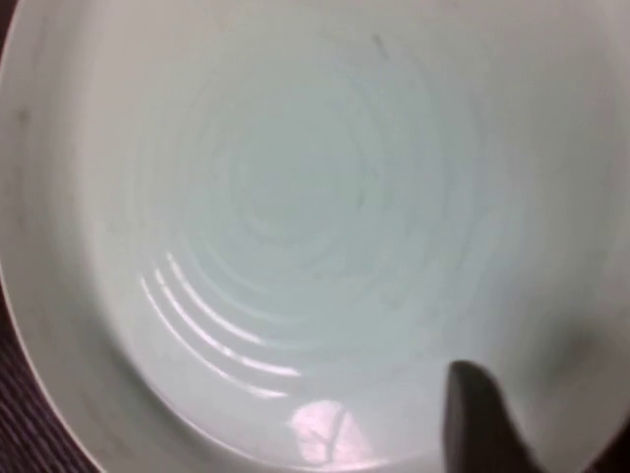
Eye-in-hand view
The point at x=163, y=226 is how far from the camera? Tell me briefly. The depth is 18.2 centimeters.
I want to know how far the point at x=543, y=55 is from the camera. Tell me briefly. About 13.1 centimeters from the camera.
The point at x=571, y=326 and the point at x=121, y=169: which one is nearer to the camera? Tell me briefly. Going with the point at x=571, y=326.
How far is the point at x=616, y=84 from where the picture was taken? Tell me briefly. Around 12.5 centimeters.
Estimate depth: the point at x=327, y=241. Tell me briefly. About 15.7 centimeters.
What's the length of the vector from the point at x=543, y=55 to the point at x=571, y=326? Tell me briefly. That's roughly 5.9 centimeters.
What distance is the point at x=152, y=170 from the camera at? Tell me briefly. I'd estimate 18.2 centimeters.
